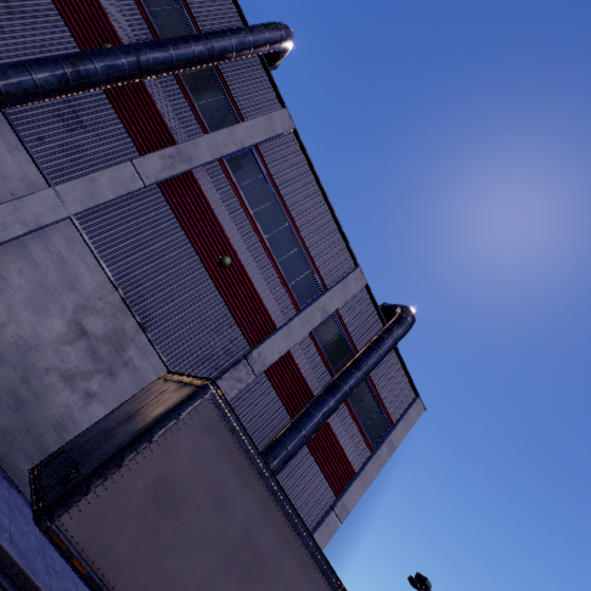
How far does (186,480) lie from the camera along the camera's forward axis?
20.3 feet

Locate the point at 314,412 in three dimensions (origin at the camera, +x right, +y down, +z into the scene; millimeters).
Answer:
(741, 4441, 14846)

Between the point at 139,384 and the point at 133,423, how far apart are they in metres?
6.86

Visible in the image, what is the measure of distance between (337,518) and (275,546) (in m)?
11.8

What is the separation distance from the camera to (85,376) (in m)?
12.1

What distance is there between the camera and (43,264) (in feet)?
38.1

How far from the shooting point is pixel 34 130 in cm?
1170

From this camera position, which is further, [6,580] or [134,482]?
[6,580]

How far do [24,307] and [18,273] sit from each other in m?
0.98

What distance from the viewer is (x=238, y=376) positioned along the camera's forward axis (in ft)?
48.7

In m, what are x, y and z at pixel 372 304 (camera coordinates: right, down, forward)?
(3.96, 0.45, 19.70)

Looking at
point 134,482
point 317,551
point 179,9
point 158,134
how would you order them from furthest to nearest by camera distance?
point 179,9 → point 158,134 → point 317,551 → point 134,482

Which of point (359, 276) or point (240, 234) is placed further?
point (359, 276)

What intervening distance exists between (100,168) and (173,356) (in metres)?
6.64

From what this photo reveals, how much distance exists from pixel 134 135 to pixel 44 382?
8.37m

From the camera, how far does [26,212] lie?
37.0ft

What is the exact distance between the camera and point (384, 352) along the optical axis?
17199 millimetres

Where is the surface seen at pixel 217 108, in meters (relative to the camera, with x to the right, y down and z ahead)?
(-3.09, -7.43, 15.41)

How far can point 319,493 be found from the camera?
16937 mm

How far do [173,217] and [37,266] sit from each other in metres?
4.45

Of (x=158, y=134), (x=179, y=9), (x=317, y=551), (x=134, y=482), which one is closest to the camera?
(x=134, y=482)

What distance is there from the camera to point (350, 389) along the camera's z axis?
1587 cm

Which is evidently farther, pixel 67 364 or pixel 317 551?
pixel 67 364
